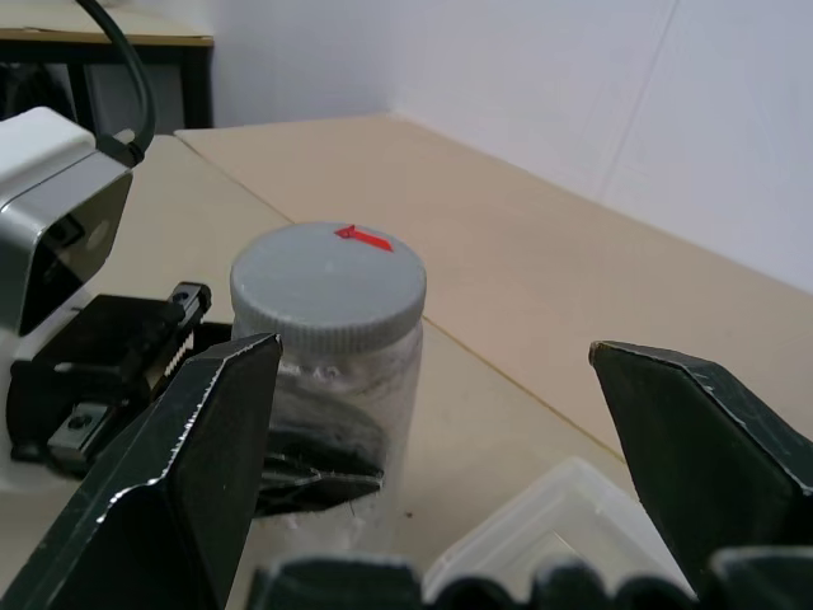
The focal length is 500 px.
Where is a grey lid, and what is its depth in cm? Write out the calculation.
Pixel: (337, 295)
Edge pixels: (231, 287), (424, 287)
Span in the image = 424 − 231 = 193 px
Physical span ≈ 4.8 cm
Depth = focal length × physical span / span in the image = 500 × 4.8 / 193 = 12.4 cm
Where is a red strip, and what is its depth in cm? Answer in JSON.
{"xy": [348, 231], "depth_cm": 14.5}
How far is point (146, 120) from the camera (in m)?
0.169
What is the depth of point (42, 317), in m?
0.122
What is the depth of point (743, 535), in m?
0.063
